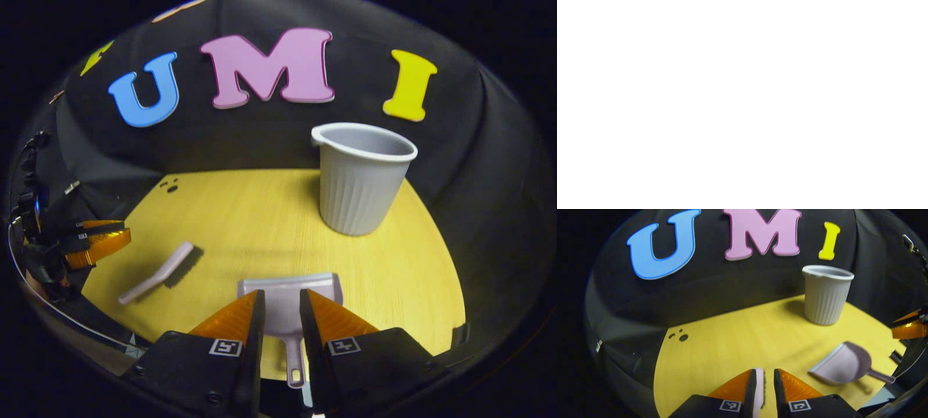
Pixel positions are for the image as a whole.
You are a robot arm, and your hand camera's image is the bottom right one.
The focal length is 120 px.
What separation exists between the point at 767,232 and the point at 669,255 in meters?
0.360

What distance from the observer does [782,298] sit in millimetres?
603

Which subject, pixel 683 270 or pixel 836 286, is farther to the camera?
pixel 683 270

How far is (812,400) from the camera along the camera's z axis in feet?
0.179

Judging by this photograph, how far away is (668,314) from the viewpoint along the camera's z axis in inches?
20.41

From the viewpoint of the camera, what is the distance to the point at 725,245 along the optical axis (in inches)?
14.63

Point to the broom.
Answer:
(759, 393)

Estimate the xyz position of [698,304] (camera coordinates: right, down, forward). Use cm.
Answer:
(-19.9, -4.9, 52.1)

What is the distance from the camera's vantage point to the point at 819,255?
450mm

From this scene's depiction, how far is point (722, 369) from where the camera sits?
344mm

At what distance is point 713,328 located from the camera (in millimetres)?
544

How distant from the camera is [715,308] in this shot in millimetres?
561

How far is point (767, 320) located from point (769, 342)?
0.140 meters

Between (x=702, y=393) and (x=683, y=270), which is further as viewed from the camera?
(x=683, y=270)

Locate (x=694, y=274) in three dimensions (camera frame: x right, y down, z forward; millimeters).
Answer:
(-190, -169, 424)

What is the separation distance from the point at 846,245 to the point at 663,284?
0.982 meters

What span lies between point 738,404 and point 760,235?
496mm

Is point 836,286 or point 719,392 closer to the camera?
point 719,392
